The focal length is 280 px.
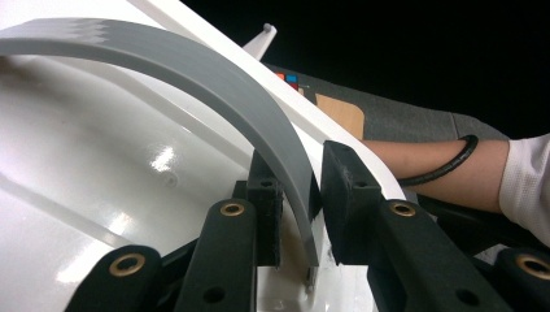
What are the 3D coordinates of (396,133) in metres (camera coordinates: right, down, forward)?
(0.563, -0.107, 1.306)

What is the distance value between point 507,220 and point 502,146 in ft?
0.333

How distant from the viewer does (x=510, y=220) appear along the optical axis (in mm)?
371

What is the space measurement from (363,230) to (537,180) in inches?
14.33

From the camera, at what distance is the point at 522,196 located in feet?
1.072

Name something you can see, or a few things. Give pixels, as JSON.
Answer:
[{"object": "glossy lid", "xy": [97, 169]}, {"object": "handle", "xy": [195, 72]}]

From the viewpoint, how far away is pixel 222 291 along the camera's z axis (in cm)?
5.0

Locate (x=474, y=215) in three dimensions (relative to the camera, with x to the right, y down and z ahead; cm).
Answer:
(26.6, 7.9, 37.4)

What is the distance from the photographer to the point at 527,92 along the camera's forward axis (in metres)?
1.035

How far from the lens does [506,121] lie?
1177 mm

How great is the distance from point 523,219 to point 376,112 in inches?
42.47

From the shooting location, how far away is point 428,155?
34.9 centimetres

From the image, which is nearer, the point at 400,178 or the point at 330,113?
the point at 400,178

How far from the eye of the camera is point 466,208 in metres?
0.380

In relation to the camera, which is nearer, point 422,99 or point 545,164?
point 545,164

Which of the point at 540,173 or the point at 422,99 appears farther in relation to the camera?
the point at 422,99

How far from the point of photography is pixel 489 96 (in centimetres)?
111.9

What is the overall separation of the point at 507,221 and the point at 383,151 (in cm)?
20.2
